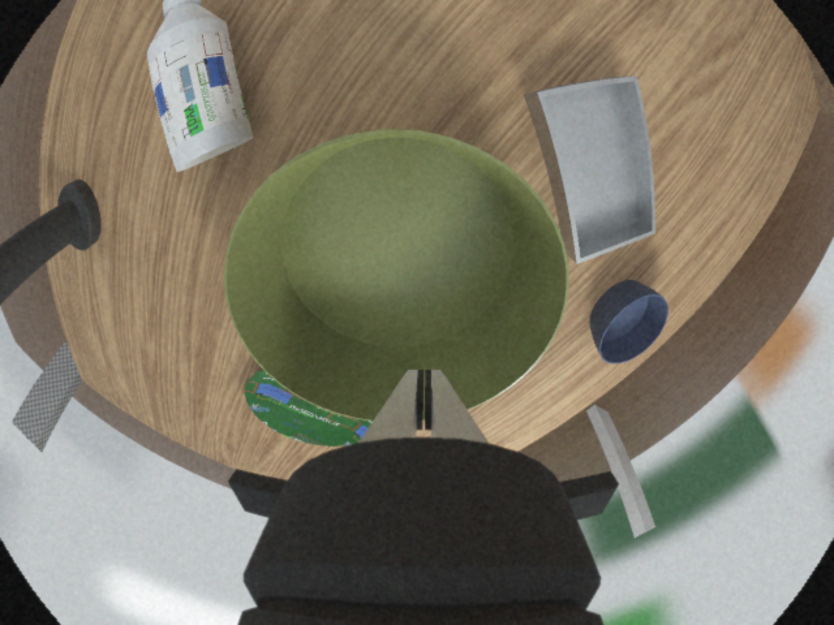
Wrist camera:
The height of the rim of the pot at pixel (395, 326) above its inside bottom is 0.090 m.
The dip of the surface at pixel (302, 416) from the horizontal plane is 0 degrees.
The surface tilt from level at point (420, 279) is 0 degrees.
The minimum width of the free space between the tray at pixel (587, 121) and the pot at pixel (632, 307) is 0.060 m.
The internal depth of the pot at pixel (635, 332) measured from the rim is 0.034 m.
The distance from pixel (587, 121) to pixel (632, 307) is 0.226 m.
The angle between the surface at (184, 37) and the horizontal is 32 degrees.
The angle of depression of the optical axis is 53 degrees.
